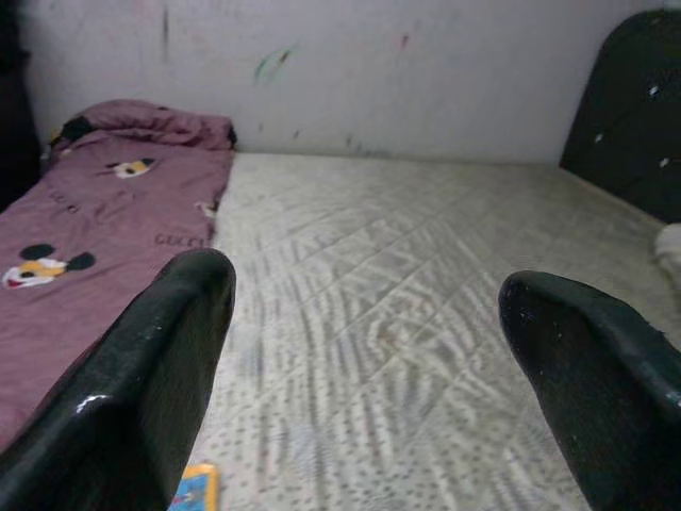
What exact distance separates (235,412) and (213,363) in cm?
48.9

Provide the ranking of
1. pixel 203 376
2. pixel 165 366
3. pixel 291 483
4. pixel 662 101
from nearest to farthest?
pixel 165 366
pixel 203 376
pixel 291 483
pixel 662 101

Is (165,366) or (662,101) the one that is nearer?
(165,366)

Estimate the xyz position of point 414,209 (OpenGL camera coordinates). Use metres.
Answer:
(0.188, 0.123, -1.136)

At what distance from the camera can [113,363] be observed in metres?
0.060

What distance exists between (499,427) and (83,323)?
23.40 inches

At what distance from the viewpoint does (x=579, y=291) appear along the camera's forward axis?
0.082m

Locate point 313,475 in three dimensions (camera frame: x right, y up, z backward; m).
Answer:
(-0.032, -0.241, -0.477)

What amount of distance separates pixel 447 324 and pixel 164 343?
27.82 inches

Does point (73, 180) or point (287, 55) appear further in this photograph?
point (287, 55)

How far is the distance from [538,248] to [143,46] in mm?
1191

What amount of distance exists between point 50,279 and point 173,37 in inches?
32.82

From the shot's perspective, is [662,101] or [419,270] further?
[662,101]

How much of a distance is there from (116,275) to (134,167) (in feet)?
1.531

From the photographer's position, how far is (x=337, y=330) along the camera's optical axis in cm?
69.0

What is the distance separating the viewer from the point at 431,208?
1.156 m

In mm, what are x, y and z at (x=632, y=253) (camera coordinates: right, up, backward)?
(709, 6, -1054)

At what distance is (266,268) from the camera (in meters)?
0.822

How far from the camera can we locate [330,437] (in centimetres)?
52.1

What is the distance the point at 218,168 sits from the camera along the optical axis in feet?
3.793

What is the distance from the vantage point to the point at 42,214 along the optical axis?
86.6 centimetres

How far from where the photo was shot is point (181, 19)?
1208 millimetres

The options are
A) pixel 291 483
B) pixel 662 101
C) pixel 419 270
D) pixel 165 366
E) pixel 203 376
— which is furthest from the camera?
pixel 662 101
